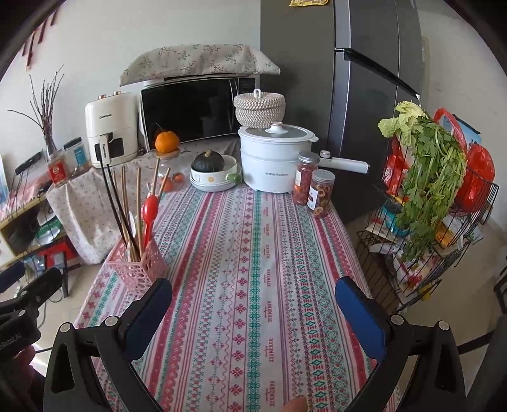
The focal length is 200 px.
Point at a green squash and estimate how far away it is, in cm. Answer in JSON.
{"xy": [208, 162], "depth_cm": 55.4}
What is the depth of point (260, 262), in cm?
38.7
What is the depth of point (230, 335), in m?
0.265
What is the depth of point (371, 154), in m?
0.725
